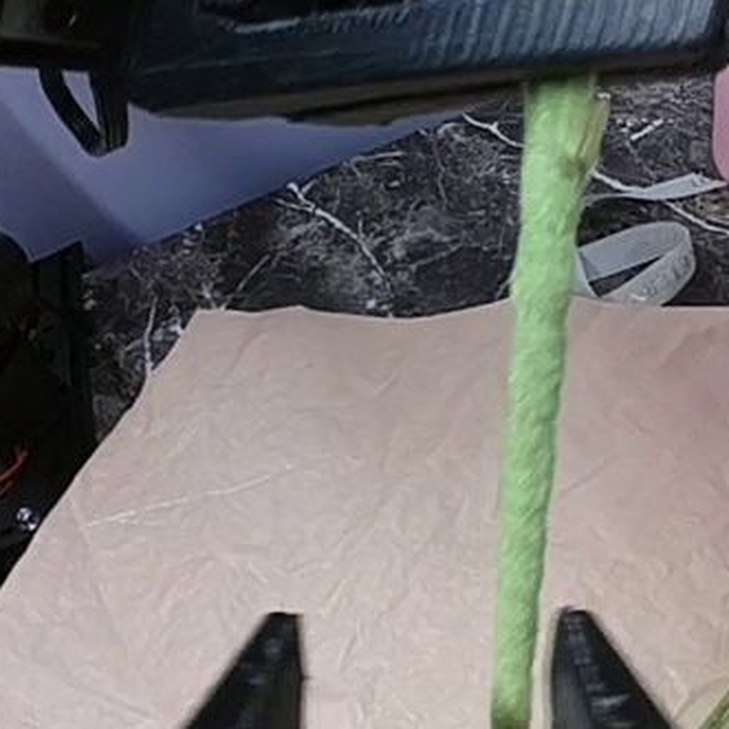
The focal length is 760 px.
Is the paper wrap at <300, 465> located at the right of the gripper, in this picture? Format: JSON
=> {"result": false}
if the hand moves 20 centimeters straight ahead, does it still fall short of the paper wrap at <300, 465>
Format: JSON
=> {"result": true}
